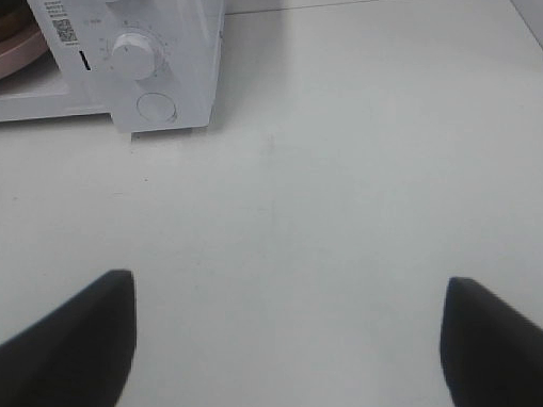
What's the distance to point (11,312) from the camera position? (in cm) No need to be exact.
44 cm

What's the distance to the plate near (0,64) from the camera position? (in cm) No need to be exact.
53 cm

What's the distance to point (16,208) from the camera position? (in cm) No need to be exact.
51 cm

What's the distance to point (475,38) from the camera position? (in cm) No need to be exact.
59 cm

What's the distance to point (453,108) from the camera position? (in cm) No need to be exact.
53 cm

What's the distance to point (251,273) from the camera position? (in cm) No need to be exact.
43 cm

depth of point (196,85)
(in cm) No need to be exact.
48 cm

